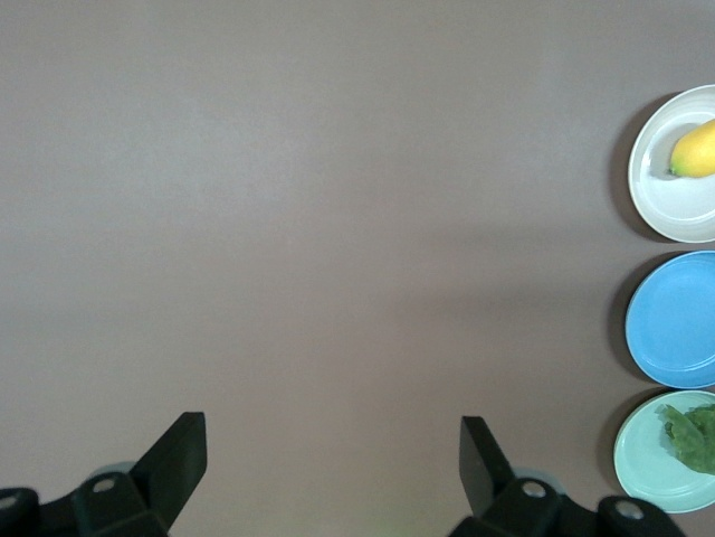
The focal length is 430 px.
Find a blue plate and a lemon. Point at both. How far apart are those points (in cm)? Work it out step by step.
Blue plate: at (671, 310), depth ~ 60.2 cm
Lemon: at (694, 151), depth ~ 51.6 cm
Offset across the image ~ 20.2 cm
Depth offset = 60.2 - 51.6 = 8.6 cm
Distance = sqrt(offset across the image**2 + depth offset**2) = sqrt(20.2**2 + 8.6**2) = 22.0 cm
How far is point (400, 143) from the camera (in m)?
0.569
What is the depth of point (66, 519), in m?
0.102
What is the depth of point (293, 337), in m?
0.617
